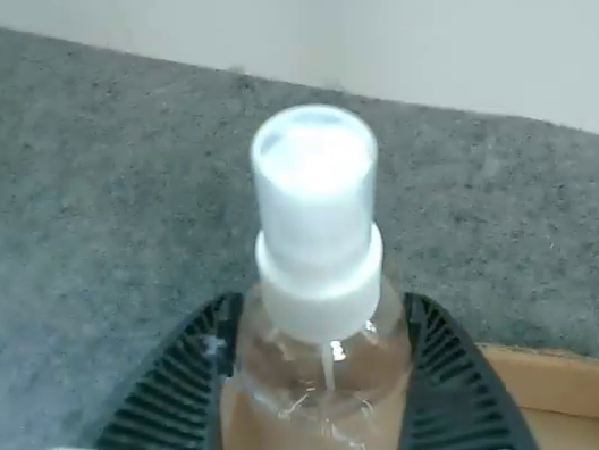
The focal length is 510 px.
Guess how far the surface at column 410, row 94 is from the lens. Answer in centimetres. Answer: 28.2
So how far away from us is the surface at column 44, row 300 in this picture in centimetres? Answer: 24.2
What's the camera depth reading for the surface at column 478, row 428 in centimetres? Answer: 8.2
